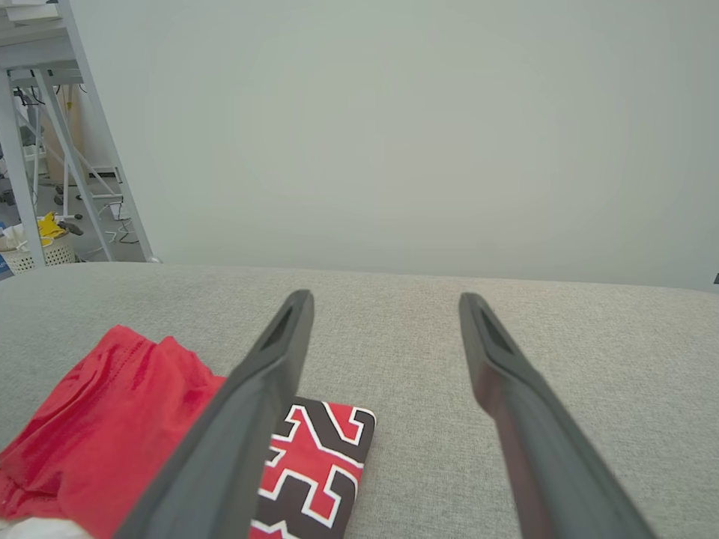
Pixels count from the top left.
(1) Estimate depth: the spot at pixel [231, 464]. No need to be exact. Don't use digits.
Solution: six centimetres
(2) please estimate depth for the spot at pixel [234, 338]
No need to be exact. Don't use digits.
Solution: thirty-six centimetres
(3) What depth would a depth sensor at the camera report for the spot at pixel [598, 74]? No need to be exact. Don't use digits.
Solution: forty-nine centimetres
